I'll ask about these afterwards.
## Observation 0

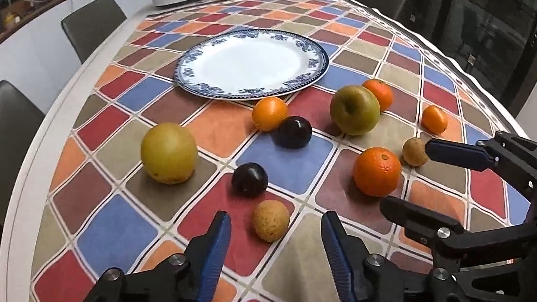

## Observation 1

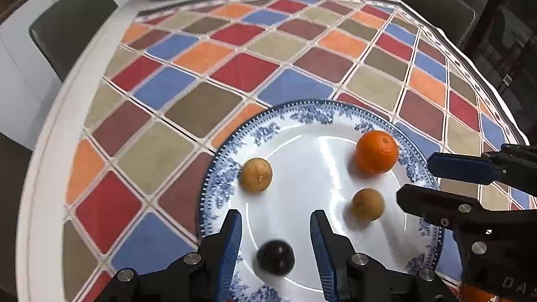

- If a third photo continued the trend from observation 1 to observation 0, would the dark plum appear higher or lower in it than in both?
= higher
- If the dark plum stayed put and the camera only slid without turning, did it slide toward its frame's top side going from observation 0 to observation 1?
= yes
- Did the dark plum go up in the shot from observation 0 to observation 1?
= no
